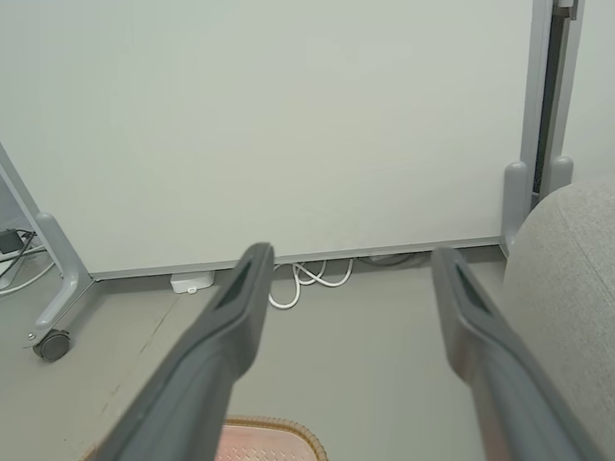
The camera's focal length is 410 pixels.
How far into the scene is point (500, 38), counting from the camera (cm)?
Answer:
around 59.2 cm
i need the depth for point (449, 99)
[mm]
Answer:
around 653 mm
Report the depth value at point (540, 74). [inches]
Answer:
around 24.0 in
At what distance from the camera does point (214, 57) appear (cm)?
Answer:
around 67.4 cm
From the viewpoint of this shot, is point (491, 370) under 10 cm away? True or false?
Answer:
true
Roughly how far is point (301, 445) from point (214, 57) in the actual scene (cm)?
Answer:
around 58.8 cm
